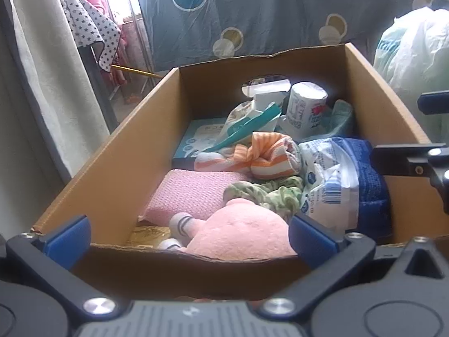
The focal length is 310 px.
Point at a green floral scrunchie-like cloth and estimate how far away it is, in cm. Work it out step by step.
Pixel: (265, 192)
Edge pixels: (226, 187), (300, 199)
Span in the image = sqrt((300 - 226)**2 + (199 - 187)**2) = 75 px
Real span ~ 7.3 cm
Distance = focal length * real span / span in the image = 310 * 7.3 / 75 = 30.2 cm
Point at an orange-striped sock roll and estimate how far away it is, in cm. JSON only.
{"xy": [269, 151], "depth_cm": 33.4}
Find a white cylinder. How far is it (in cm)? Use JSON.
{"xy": [306, 106], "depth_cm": 36.9}
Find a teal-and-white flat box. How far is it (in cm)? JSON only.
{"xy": [199, 137], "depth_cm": 45.0}
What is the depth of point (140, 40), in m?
1.738
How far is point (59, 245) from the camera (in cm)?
9.9
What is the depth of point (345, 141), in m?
0.300
